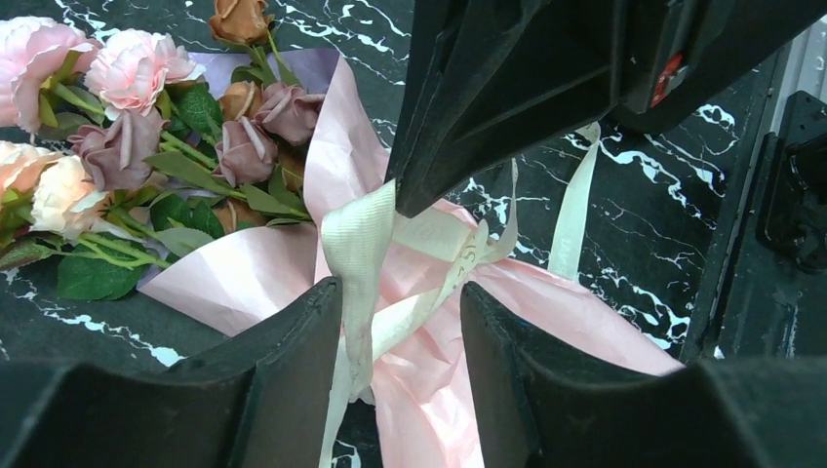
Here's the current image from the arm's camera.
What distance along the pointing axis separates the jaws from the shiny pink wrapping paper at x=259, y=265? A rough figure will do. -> about 0.06 m
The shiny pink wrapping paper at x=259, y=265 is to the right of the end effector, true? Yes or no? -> no
